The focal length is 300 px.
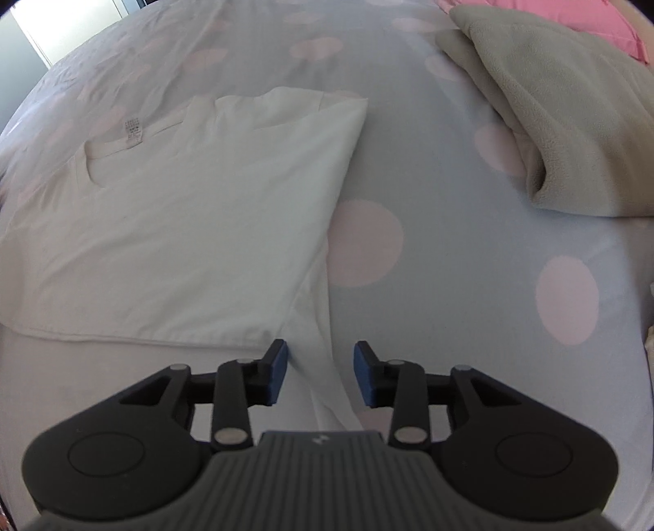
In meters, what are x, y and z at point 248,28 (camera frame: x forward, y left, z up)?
(0.394, 0.130, 0.433)

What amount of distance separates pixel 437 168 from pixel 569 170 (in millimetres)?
117

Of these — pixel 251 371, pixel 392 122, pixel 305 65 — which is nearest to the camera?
pixel 251 371

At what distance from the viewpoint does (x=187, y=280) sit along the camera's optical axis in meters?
0.219

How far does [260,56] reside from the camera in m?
0.339

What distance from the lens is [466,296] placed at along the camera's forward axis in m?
0.195

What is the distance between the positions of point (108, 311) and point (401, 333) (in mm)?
234

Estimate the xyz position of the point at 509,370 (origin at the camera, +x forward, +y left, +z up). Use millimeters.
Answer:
(173, -125, -63)

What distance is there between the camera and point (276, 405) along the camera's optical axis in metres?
0.181

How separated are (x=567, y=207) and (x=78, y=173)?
545 millimetres

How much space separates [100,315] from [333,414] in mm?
209

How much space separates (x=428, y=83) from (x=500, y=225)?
7.68 inches

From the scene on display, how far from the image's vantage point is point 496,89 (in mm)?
235

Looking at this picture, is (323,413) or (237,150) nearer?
(323,413)

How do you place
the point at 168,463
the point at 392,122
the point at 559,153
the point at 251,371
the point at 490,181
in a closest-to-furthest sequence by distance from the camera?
the point at 168,463 < the point at 251,371 < the point at 559,153 < the point at 490,181 < the point at 392,122

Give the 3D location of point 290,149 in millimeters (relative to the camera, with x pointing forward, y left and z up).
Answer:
(258, 29, 114)

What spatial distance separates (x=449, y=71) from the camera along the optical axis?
0.293 m

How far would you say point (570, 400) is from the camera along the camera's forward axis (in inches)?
6.14

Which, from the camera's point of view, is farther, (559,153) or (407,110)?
(407,110)

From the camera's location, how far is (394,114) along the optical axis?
0.871 feet

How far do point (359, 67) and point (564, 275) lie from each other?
0.313m

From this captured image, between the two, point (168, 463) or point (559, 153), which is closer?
point (168, 463)

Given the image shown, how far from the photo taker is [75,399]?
0.186 meters
